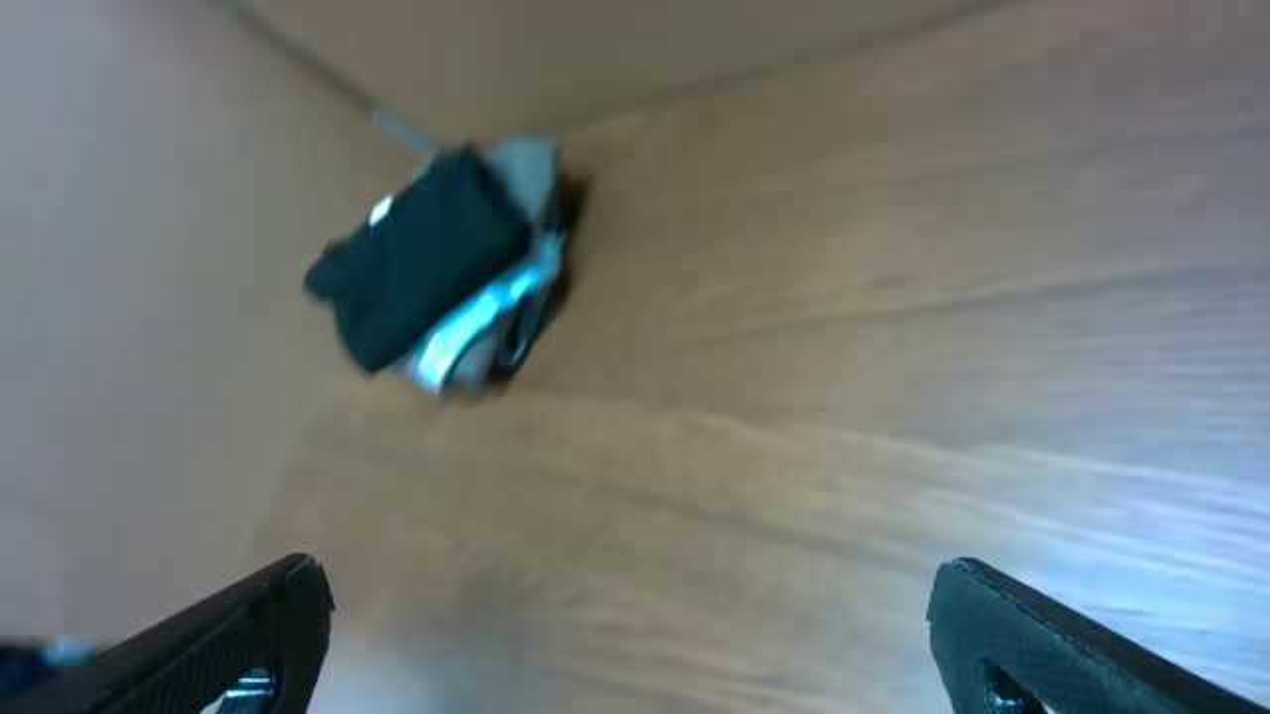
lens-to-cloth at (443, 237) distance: 64.4 cm
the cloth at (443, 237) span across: 22.3 cm
